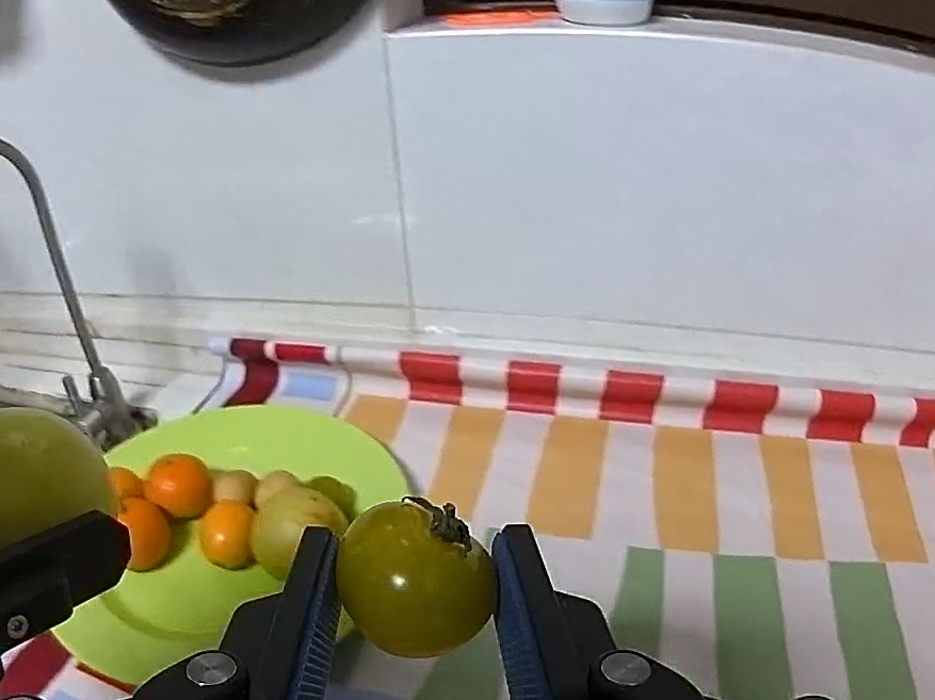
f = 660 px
narrower than 10 mm, the small green tomato at (416,578)? no
From where this photo was taken, how far away is the small green tomato at (416,578)? 104 mm
